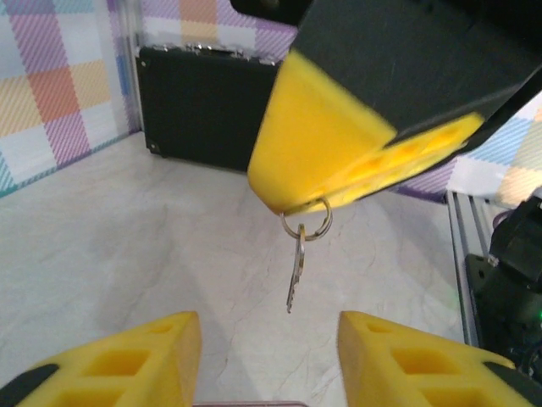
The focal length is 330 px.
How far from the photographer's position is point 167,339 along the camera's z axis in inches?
2.86

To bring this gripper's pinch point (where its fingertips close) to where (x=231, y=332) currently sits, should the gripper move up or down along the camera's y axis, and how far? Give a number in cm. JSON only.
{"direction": "down", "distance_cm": 10.5}

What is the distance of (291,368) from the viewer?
1.097ft

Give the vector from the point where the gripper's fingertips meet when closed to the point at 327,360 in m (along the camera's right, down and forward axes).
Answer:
(0.063, 0.127, 0.252)

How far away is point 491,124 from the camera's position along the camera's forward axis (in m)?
0.10

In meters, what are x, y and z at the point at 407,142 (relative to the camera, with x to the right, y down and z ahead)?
(0.034, -0.015, 0.079)

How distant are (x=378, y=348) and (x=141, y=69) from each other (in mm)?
643

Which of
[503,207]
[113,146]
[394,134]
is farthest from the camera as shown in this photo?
[113,146]

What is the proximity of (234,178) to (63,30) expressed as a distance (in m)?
0.42

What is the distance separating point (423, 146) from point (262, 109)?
513 mm

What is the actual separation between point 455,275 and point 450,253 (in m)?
0.05

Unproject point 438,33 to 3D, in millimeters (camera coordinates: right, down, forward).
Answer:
(40, -40, 76)

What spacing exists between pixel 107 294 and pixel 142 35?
0.62 metres

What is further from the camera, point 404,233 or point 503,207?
point 503,207

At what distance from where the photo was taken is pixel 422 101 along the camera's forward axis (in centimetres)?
7.4

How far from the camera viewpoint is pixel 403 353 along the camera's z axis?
0.07 m

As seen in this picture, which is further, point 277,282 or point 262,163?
point 277,282

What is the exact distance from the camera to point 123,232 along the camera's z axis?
1.614 ft

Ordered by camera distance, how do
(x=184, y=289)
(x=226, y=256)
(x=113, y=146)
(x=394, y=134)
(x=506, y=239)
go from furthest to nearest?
(x=113, y=146), (x=226, y=256), (x=184, y=289), (x=506, y=239), (x=394, y=134)

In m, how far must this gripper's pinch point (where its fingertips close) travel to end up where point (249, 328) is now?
0.30

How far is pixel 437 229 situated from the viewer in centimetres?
55.9

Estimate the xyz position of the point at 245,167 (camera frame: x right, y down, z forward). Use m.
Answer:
(-0.041, -0.073, 0.652)

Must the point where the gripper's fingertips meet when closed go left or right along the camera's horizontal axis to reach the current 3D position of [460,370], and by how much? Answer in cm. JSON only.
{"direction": "right", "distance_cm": 3.5}

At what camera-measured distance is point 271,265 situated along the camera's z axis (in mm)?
456

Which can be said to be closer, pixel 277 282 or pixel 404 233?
pixel 277 282

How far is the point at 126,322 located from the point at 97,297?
0.06 metres

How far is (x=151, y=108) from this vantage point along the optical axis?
633mm
